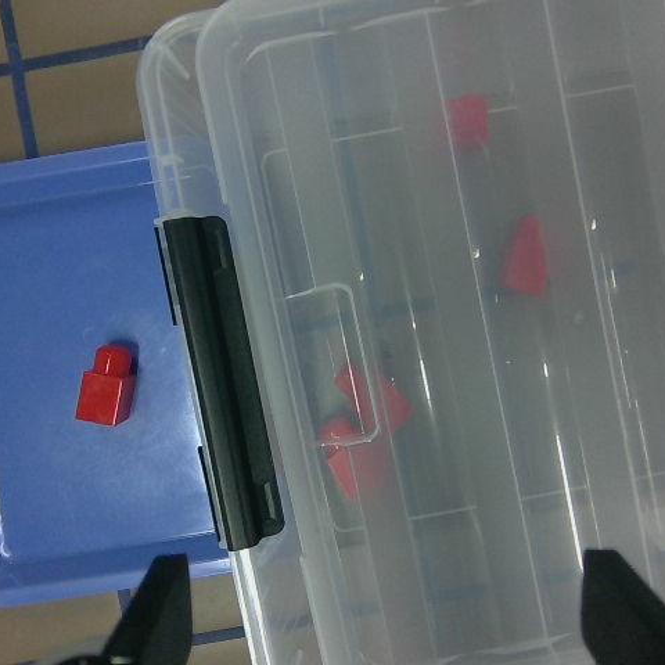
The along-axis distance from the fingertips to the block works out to 0.32 metres.
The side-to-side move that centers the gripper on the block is 0.18 metres to the left.
